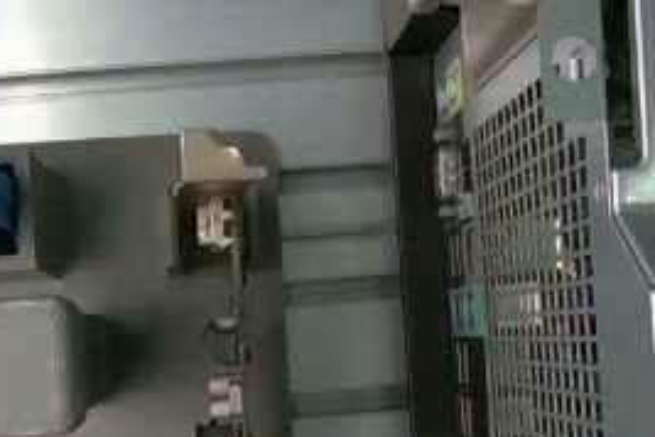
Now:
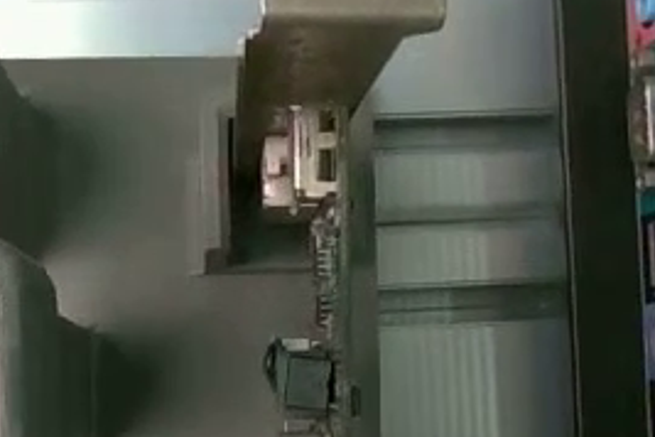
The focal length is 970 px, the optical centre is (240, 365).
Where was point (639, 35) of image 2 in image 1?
[440, 116]
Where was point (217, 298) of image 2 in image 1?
[176, 292]
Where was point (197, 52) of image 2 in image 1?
[160, 131]
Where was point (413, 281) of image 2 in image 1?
[311, 275]
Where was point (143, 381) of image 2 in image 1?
[133, 348]
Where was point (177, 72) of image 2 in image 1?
[147, 147]
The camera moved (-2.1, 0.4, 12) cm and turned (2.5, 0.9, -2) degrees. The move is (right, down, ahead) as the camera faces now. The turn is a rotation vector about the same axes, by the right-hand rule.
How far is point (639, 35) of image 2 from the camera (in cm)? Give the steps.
In image 1: (440, 116)
Lens distortion: small
Without the rotation = (440, 116) rotated by (-2.5, -0.9, 2) degrees = (430, 168)
Disparity in x = 430 − 639 = -209 px
Pixels from centre = 430 − 240 = 190 px
Depth = (focal length × move right − pixels from centre × move ahead) / disparity = (970 × (-2.1) − 190 × 12) / (-209) = (-2037 − 2280) / (-209) = -4317 / (-209) = 20.7 cm
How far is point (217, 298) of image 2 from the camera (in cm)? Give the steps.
In image 1: (176, 292)
Lens distortion: small
Without the rotation = (176, 292) rotated by (-2.5, -0.9, 2) degrees = (163, 332)
Disparity in x = 163 − 217 = -54 px
Pixels from centre = 163 − 240 = -77 px
Depth = (focal length × move right − pixels from centre × move ahead) / disparity = (970 × (-2.1) − (-77) × 12) / (-54) = (-2037 − (-924)) / (-54) = -1113 / (-54) = 20.6 cm
